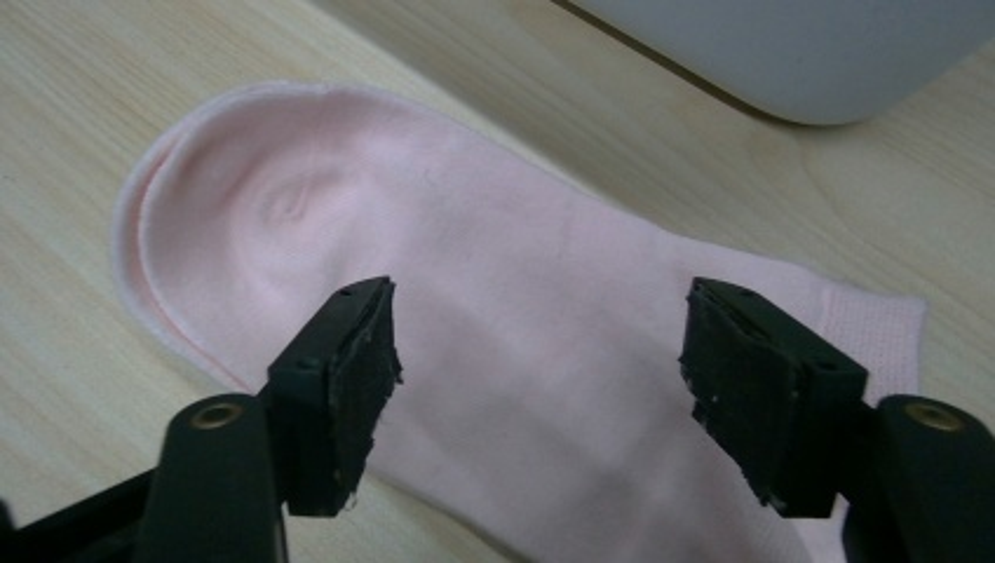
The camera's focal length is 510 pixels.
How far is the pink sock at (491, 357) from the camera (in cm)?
12.7
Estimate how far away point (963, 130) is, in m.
0.140
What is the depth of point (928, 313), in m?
0.126
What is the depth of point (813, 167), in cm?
13.7
